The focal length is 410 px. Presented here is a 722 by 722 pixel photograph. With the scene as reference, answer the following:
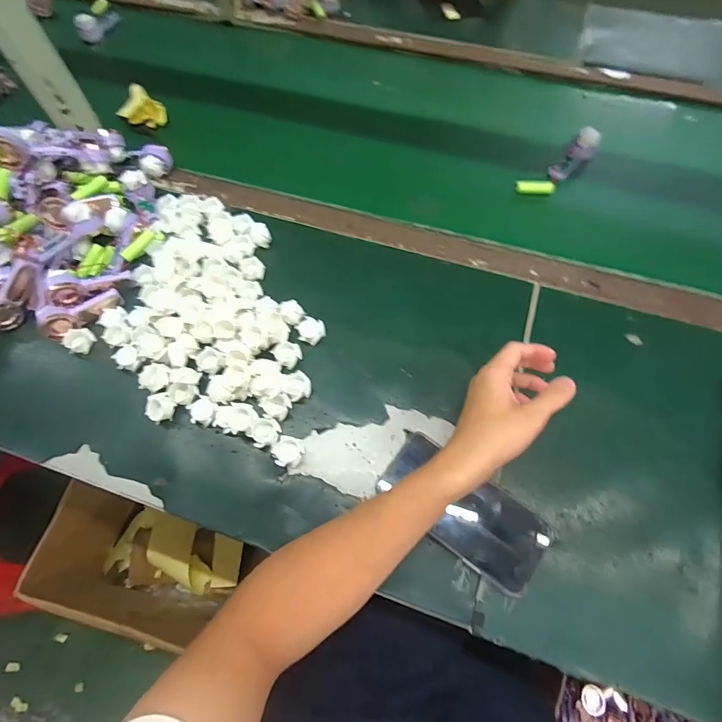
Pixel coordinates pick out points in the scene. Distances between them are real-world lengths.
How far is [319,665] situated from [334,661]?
0.061 feet

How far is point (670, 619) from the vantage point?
373mm

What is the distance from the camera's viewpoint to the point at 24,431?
461mm

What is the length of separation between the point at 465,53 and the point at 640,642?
908 mm

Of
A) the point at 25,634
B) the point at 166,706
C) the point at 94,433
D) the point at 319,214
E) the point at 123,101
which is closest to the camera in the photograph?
the point at 166,706

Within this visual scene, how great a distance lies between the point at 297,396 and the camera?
454 millimetres

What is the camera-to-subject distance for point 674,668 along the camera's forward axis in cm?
35.6

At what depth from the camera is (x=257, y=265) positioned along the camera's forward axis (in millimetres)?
526

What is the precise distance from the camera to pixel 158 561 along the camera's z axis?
897mm

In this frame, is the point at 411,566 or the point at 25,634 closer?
the point at 411,566

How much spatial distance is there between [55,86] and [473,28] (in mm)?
779

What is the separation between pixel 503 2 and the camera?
0.826m

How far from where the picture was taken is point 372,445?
445 mm

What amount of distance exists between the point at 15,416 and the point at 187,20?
81.9 cm

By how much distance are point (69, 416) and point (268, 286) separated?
0.274 m

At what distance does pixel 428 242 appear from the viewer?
0.553 m

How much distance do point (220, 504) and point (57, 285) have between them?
1.032 ft

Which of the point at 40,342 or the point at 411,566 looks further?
the point at 40,342

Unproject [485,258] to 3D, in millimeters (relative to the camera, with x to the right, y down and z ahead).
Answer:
(166, -137, 543)

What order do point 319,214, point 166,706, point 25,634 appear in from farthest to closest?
point 25,634
point 319,214
point 166,706

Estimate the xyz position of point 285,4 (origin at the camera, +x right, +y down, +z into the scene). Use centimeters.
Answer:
(-14.5, -68.1, 77.4)

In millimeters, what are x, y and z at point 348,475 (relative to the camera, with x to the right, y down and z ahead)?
(-13, 122, 432)

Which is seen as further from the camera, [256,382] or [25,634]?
[25,634]
